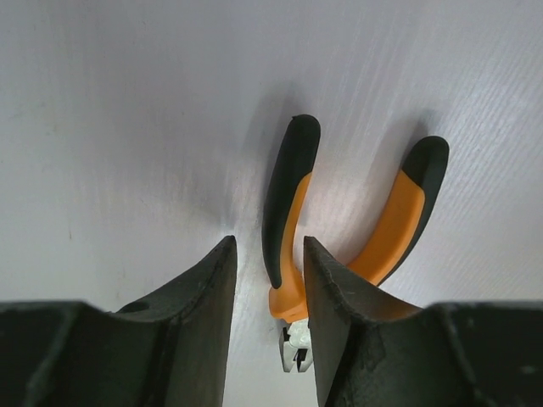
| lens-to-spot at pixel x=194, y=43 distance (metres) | 0.107 |
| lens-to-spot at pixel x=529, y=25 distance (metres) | 0.110 |
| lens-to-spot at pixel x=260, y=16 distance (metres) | 0.103 |
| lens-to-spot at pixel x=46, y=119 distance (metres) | 0.118 |
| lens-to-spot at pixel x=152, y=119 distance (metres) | 0.121 |
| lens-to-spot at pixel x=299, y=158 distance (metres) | 0.119 |
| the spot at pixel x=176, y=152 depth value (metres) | 0.129 |
